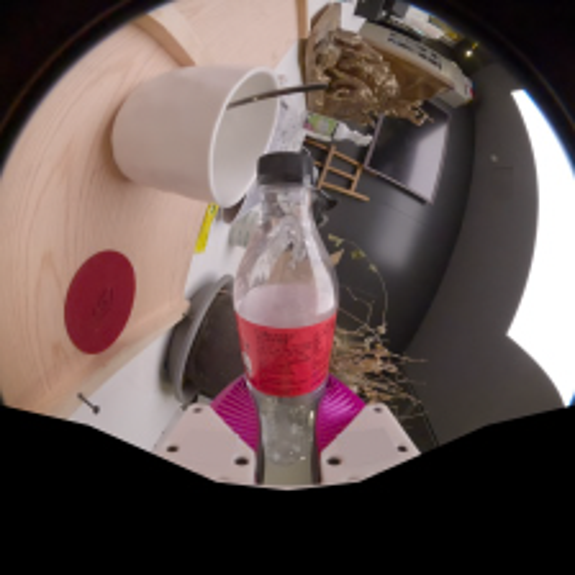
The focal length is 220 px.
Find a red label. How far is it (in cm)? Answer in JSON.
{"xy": [288, 363], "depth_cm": 9.6}
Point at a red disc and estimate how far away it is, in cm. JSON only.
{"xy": [101, 293], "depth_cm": 12.8}
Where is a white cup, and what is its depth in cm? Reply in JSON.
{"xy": [175, 132], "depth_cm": 6.8}
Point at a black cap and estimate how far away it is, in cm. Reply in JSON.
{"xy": [275, 165], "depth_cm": 8.4}
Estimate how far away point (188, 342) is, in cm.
28.3
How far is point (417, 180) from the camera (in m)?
1.974
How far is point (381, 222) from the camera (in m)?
2.221
